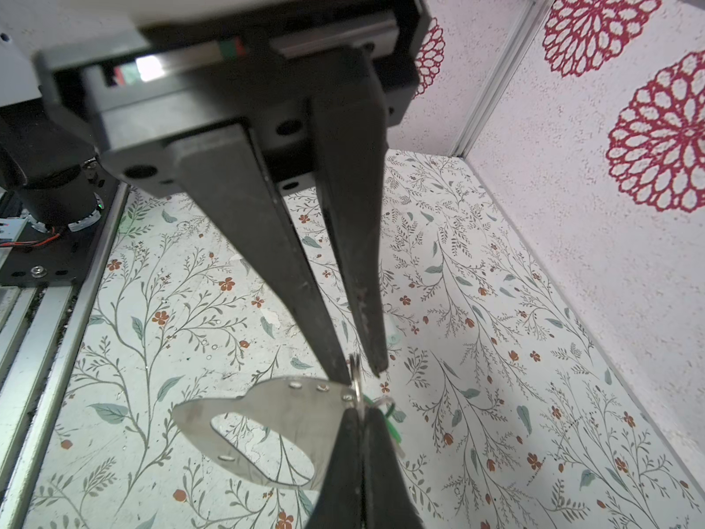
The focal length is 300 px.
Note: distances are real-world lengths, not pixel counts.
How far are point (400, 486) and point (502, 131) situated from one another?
2.668 feet

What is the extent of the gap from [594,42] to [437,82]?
0.973 feet

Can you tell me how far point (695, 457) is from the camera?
40.5cm

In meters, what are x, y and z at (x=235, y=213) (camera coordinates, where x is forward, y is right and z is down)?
(0.075, -0.029, -0.012)

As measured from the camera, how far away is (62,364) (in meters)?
0.297

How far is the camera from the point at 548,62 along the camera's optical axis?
589 millimetres

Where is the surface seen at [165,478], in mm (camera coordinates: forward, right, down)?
(266, -161, 172)

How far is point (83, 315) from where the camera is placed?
32.8cm

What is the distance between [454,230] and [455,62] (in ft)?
1.248

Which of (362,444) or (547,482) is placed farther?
(547,482)

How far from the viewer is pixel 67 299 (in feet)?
1.092

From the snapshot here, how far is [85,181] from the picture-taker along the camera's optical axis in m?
0.359

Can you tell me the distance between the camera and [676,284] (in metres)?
0.422

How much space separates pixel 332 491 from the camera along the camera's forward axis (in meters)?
0.065

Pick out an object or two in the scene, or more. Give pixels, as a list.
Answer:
- small wire rings (355, 366)
- keyring (292, 408)

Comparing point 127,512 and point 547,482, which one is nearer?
point 127,512

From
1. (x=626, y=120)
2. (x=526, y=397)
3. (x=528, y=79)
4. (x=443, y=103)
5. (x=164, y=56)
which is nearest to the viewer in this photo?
(x=164, y=56)

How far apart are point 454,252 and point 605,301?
27.7 cm
